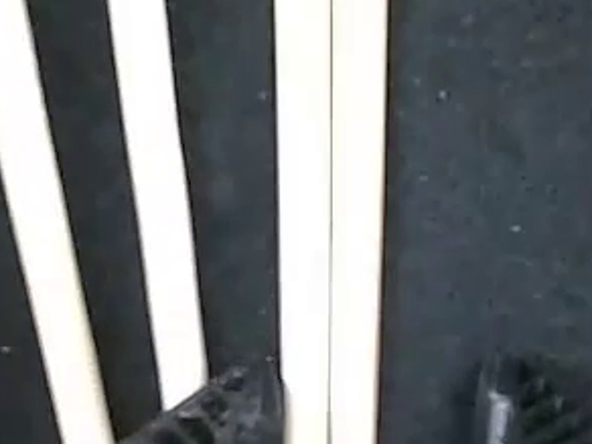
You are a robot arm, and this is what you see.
Input: what is distance of pixel [572, 61] to the camera
Output: approx. 0.103 m
Input: Checking: how far is pixel [564, 102] from my camera right now?
Output: approx. 0.105 m
Input: Between pixel [305, 207] and pixel [426, 90], what's the distance?
Output: approx. 0.020 m
Input: Does pixel [335, 297] sit beyond the 0.07 m mark from the camera? True or false?
Output: true
Input: is pixel [203, 297] further away than 0.23 m from cam
True or false?
Output: false
